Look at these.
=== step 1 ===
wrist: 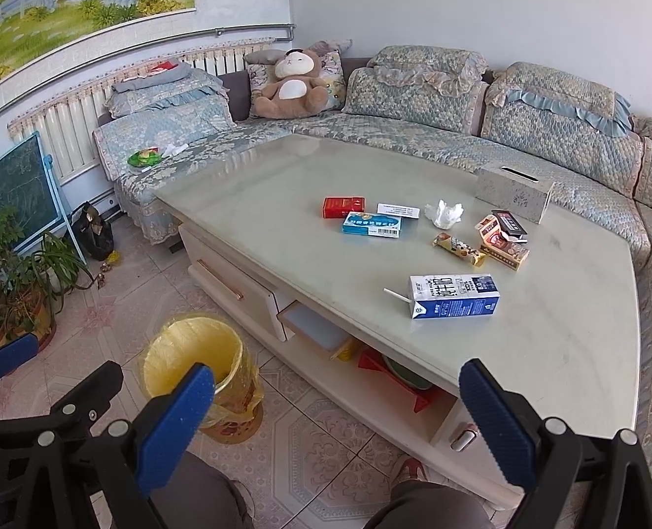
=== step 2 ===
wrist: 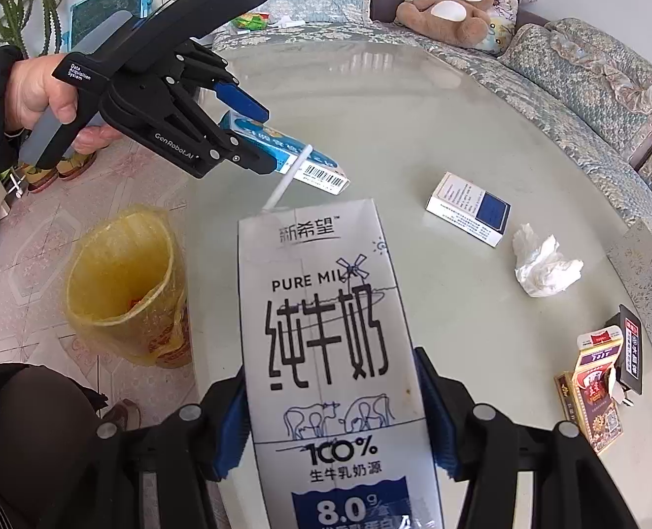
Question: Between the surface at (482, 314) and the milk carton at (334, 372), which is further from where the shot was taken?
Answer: surface at (482, 314)

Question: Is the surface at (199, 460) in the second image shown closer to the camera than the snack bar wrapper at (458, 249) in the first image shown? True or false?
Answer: true

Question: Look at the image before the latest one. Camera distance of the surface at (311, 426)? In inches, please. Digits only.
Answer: 29

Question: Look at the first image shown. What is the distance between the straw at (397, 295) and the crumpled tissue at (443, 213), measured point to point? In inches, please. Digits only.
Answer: 10

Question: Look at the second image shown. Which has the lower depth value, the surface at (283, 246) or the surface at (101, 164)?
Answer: surface at (283, 246)

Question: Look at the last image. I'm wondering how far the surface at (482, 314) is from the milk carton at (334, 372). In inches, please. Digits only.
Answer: 8

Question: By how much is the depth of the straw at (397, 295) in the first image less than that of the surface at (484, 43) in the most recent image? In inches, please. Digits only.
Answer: 31

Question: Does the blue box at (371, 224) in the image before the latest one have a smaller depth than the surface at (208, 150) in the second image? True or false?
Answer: false

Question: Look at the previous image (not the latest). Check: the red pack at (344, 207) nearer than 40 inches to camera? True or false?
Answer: true

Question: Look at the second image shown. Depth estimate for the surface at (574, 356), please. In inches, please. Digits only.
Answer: 8

